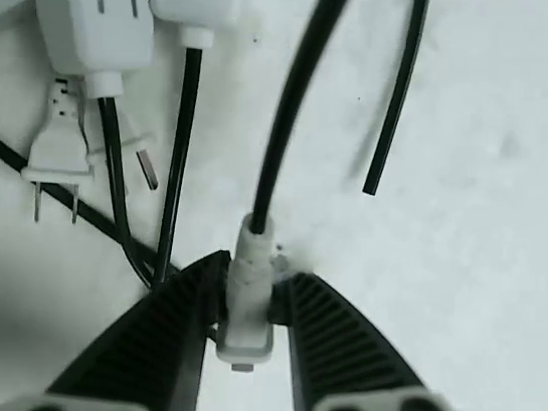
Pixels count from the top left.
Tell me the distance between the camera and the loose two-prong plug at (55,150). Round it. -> 16 centimeters
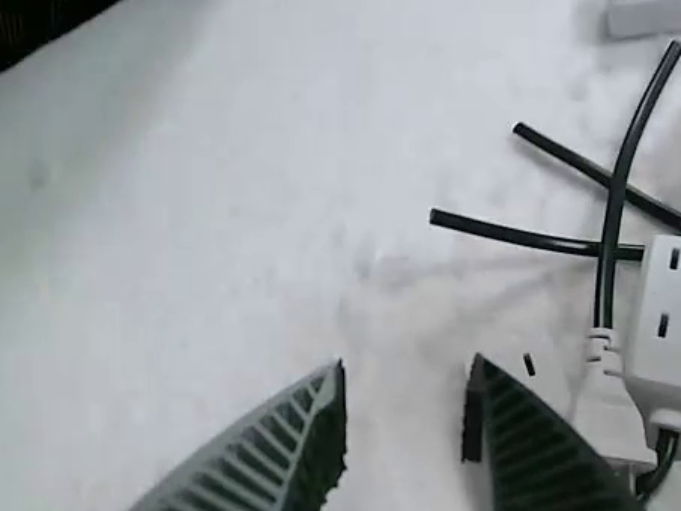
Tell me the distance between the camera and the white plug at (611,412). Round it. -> 16 centimeters
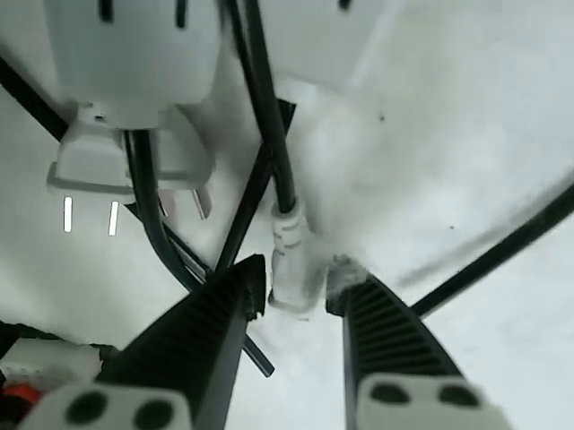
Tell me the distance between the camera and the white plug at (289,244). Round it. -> 11 centimeters
